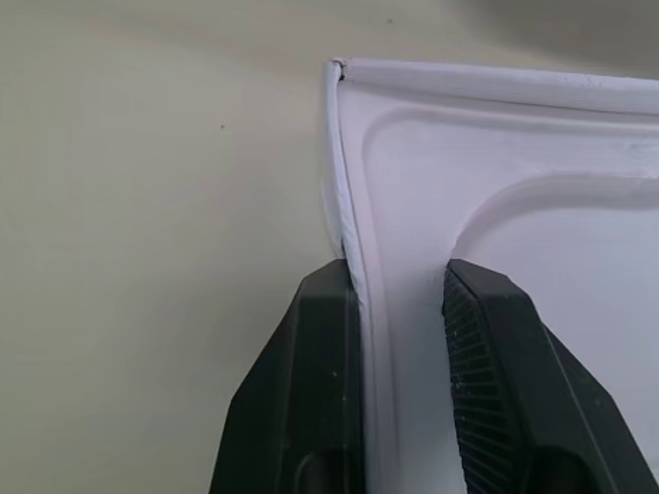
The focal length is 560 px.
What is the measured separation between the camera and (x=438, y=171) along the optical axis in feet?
0.349

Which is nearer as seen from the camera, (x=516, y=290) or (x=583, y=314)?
(x=516, y=290)

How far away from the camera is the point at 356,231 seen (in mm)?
92

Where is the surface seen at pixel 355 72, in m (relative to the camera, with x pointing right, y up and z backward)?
(0.005, 0.033, -0.103)

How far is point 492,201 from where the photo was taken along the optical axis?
108mm

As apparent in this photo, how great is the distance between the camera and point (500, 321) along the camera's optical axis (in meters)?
0.070

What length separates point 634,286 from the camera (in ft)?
0.364

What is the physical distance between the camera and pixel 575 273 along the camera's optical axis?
0.110 meters

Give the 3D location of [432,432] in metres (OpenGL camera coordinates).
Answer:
(0.016, -0.029, -0.085)

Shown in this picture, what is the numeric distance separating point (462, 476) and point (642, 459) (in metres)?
0.030

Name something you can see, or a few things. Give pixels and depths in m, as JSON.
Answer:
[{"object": "white box", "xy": [552, 83], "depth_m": 0.109}]

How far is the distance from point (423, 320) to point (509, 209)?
0.035 metres

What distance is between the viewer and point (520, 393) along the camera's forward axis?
2.44 inches

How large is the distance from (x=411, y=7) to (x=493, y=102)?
39mm

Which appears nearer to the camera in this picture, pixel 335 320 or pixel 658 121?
pixel 335 320

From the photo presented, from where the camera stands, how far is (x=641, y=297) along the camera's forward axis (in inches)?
4.33

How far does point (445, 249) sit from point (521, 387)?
40mm
